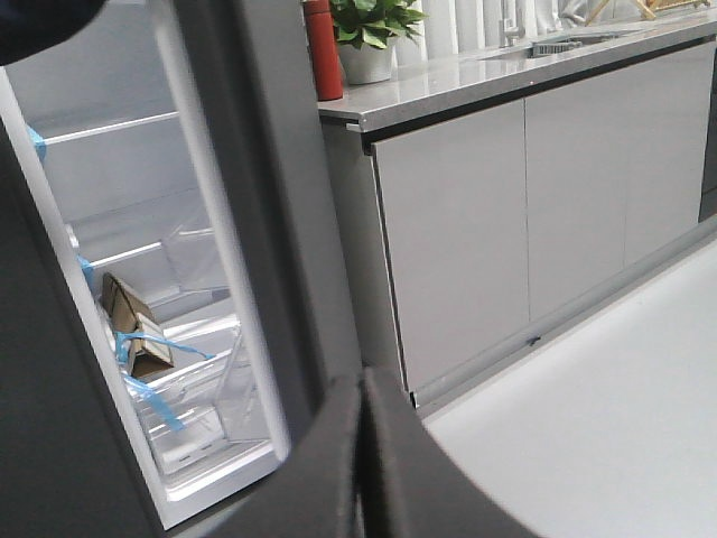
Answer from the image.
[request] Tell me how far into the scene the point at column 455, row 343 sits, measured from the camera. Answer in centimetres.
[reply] The depth is 146.4 centimetres.
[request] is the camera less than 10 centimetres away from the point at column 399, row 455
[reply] Yes.
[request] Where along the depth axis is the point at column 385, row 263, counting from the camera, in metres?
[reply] The point at column 385, row 263 sits about 1.253 metres away.
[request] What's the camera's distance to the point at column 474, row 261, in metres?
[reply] Around 1.428 metres.
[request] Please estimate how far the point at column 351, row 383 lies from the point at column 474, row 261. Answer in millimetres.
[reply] 1353 millimetres or so.
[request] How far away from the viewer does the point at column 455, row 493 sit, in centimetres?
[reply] Somewhere near 7.1 centimetres.
